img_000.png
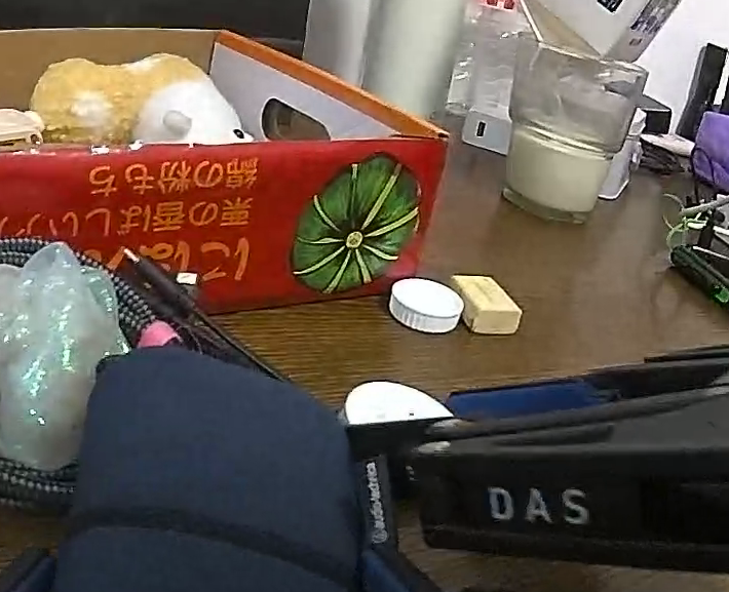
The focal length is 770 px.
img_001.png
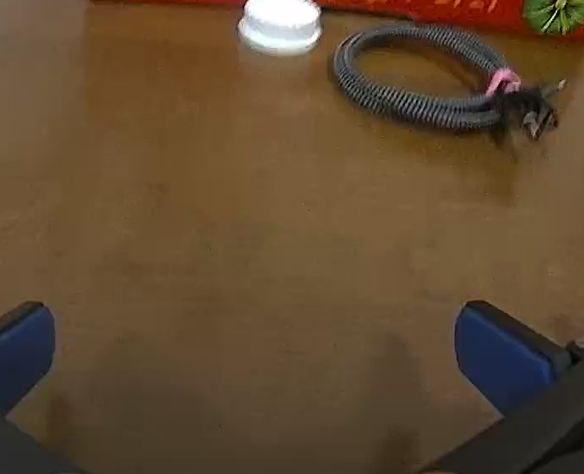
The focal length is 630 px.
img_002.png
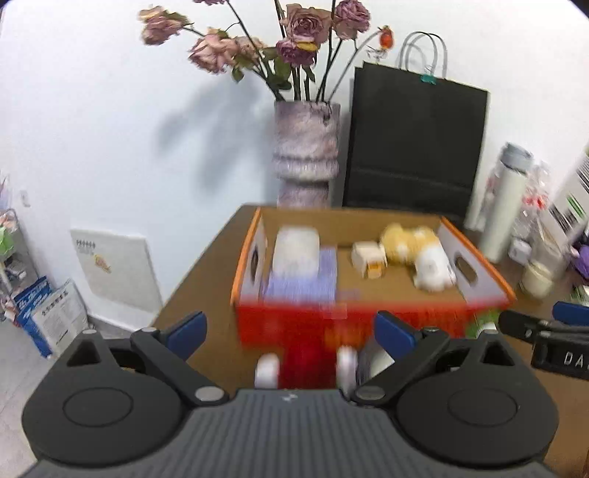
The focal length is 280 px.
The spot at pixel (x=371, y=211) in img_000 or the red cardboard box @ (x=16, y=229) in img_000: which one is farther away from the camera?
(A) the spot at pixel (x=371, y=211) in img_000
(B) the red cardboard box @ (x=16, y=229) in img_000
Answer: A
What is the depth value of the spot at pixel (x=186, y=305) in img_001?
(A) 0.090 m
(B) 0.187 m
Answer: B
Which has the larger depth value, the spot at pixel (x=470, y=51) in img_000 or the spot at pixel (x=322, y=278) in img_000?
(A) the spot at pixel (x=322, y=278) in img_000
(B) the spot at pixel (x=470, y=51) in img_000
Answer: B
